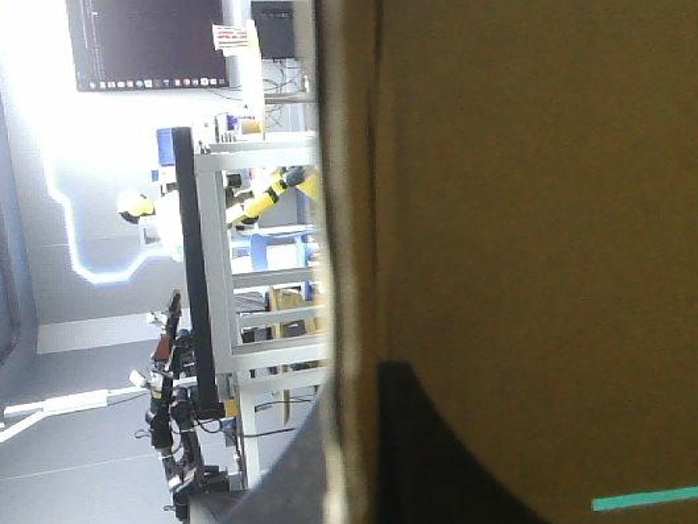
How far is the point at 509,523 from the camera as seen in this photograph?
0.228 ft

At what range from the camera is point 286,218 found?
17.792 feet

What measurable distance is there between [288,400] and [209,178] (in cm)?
197.0

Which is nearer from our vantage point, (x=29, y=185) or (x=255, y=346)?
(x=255, y=346)

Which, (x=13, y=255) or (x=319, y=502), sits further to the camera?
(x=13, y=255)

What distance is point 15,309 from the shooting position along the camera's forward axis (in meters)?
5.545

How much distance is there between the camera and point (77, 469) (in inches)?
150.07

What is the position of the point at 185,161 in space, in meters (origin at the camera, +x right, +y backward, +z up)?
(-0.411, -1.648, 0.253)

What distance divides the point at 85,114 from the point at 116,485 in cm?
317.6

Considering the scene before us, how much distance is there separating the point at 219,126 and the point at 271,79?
2151 mm

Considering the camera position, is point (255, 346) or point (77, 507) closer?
point (255, 346)

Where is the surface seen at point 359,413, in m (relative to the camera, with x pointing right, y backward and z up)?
(0.002, -0.099, -0.023)

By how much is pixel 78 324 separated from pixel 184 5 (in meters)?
2.839

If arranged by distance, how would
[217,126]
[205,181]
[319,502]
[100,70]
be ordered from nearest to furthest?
[319,502] → [205,181] → [217,126] → [100,70]

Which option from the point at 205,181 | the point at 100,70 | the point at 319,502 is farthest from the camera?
the point at 100,70

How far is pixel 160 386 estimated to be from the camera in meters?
1.899

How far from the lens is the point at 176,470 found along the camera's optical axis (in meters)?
2.004

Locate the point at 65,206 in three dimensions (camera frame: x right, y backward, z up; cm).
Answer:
(-239.5, -560.3, 47.3)

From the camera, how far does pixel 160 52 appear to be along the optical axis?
5442 millimetres

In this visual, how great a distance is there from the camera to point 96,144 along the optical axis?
5530 mm

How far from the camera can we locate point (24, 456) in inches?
157.08

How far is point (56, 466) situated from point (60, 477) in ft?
0.399

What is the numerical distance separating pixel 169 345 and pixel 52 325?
428.2 centimetres
